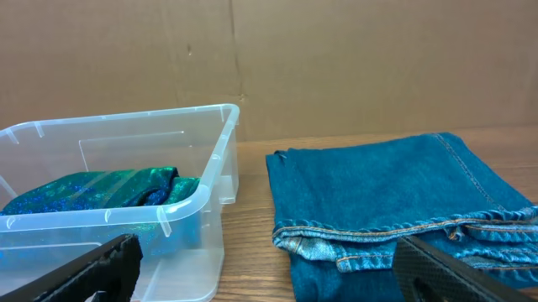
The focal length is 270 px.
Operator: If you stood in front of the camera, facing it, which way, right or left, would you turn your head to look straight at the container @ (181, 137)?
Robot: right
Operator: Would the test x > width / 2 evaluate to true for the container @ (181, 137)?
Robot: no
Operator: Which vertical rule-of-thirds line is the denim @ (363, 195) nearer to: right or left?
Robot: right
